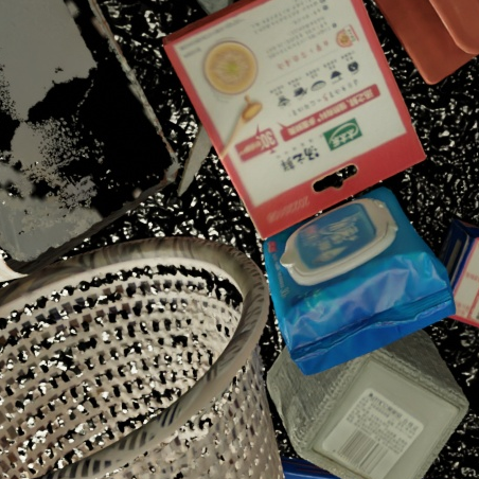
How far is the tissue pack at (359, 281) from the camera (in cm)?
55.9
